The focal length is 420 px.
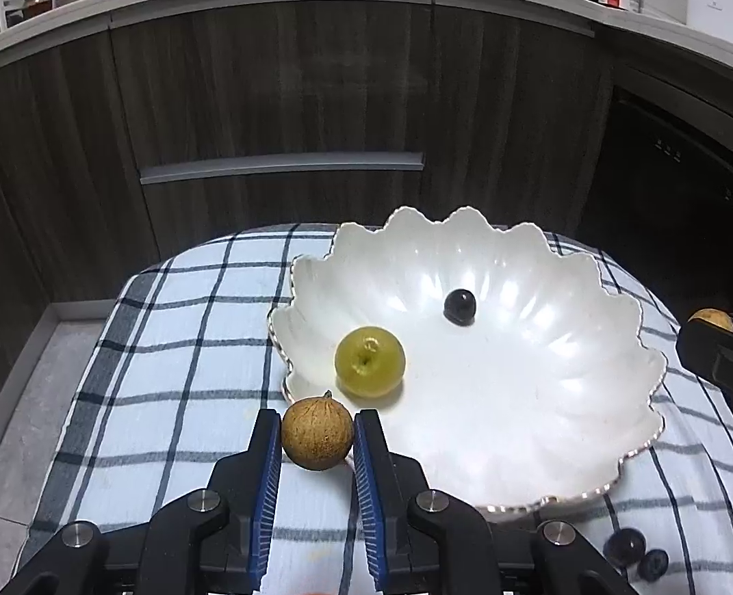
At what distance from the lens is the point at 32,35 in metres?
0.490

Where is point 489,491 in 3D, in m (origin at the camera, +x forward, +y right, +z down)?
(0.235, 0.079, 0.119)

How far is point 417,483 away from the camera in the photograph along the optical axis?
8.8 cm

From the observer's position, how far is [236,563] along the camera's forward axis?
0.062m

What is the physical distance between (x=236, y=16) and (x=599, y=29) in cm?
72.2

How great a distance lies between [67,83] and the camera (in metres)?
0.593

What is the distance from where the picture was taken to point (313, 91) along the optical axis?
28.07 inches

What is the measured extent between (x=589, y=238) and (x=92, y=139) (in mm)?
1111

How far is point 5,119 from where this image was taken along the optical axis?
1.945 ft

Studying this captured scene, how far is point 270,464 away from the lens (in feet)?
0.304

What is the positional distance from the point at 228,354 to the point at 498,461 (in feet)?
0.722

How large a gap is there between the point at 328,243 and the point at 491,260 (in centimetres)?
17.5

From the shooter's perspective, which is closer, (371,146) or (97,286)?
(371,146)

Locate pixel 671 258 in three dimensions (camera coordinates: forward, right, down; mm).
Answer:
(622, 562, -76)

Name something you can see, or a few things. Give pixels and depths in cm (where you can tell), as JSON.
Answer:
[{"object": "small brown round fruit", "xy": [317, 435], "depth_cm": 11.0}, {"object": "green fruit", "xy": [370, 362], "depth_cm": 27.1}, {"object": "dark grape", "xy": [459, 307], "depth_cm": 34.9}, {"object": "cloth", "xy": [185, 371], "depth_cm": 30.5}, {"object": "white scalloped bowl", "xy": [528, 418], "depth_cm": 28.4}, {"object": "blueberry", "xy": [652, 563]}]

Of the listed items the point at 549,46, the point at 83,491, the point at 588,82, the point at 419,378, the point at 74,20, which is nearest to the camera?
the point at 83,491

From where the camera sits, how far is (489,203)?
0.912m

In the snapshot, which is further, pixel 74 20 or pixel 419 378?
pixel 74 20
